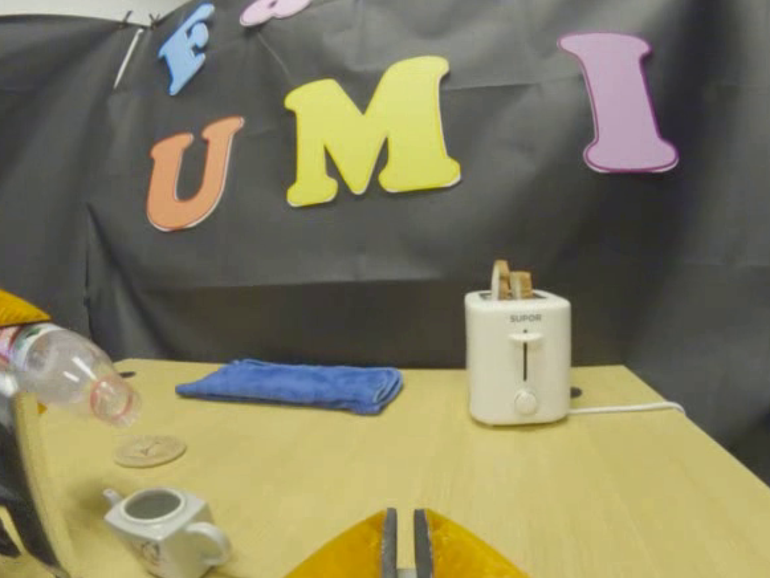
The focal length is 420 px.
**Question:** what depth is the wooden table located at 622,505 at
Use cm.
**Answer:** Maybe 27.6 cm.

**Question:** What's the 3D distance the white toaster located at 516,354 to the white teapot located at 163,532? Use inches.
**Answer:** Straight line: 14.9 in.

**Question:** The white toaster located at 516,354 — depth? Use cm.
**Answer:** It's about 44.5 cm away.

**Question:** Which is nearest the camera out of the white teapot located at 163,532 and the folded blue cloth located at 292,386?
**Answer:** The white teapot is nearer.

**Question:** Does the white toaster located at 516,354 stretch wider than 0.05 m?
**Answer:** Yes

